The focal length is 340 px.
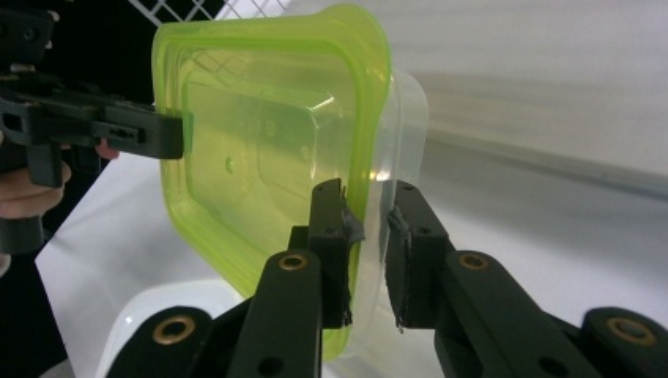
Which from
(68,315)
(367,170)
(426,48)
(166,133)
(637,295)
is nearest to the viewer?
(367,170)

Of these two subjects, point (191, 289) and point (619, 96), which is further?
point (191, 289)

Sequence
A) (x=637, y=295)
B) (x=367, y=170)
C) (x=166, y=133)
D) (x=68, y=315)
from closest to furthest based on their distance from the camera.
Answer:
(x=367, y=170), (x=637, y=295), (x=166, y=133), (x=68, y=315)

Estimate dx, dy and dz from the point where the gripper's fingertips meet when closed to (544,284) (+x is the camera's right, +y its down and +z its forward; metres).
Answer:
(0.090, 0.038, 0.048)

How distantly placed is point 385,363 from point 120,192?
39.3 centimetres

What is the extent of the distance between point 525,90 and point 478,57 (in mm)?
43

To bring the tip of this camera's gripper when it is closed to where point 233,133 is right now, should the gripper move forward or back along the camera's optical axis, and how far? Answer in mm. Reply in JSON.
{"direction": "forward", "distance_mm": 62}

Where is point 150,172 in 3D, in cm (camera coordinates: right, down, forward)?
(-22.0, -1.9, 41.1)

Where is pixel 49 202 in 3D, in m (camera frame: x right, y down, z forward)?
(-0.180, 0.009, 0.215)

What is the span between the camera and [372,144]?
0.252ft

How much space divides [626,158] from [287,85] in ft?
0.502

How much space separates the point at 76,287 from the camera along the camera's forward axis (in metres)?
0.377

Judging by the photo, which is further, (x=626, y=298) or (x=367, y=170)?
(x=626, y=298)

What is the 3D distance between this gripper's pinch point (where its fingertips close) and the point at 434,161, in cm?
12.4

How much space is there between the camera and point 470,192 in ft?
0.651

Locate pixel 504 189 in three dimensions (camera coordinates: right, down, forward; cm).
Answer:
(9.5, 0.1, 18.9)

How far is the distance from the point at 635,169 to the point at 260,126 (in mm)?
169

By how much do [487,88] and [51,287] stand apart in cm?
50.6

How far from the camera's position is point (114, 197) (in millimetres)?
430

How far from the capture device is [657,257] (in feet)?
0.471

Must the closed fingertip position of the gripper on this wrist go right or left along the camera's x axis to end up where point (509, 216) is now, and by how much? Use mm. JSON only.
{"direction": "right", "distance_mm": 85}

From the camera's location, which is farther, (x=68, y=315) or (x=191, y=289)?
(x=68, y=315)

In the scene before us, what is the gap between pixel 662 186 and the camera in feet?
0.485

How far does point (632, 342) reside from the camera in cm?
5.1

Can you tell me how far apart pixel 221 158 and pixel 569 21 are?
0.214 meters

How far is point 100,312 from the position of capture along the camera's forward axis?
33.3 centimetres

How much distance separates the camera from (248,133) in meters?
0.170
